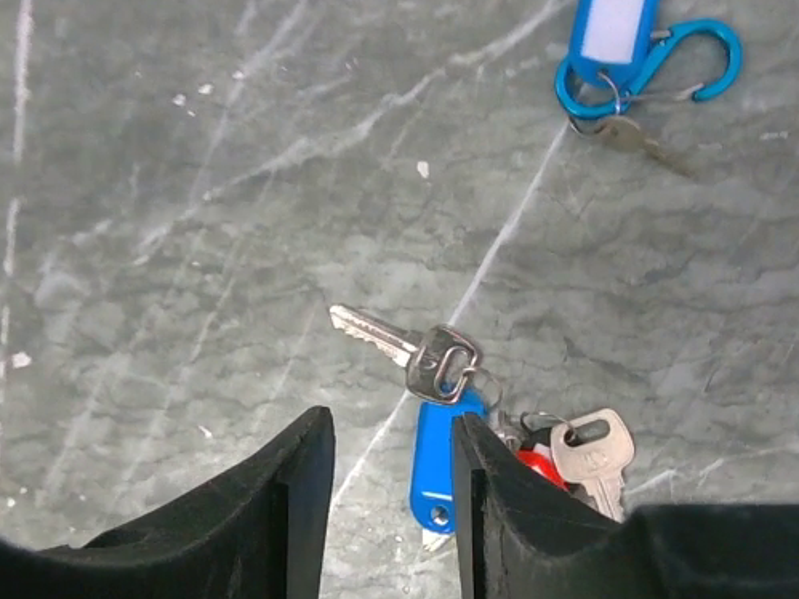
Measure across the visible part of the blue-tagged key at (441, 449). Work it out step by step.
Physical span ≈ 4.2 cm
Endpoints: (421, 526), (454, 404)
Span in the image = sqrt((454 - 421)^2 + (526 - 404)^2) = 126 px
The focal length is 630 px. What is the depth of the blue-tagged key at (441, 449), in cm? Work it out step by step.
Distance = focal length * physical span / span in the image = 630 * 4.2 / 126 = 21.0 cm
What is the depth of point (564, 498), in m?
0.091
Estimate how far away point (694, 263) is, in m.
0.188
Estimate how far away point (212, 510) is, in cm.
8.5
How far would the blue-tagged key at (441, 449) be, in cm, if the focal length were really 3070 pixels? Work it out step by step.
Distance = focal length * physical span / span in the image = 3070 * 4.2 / 126 = 102.3 cm
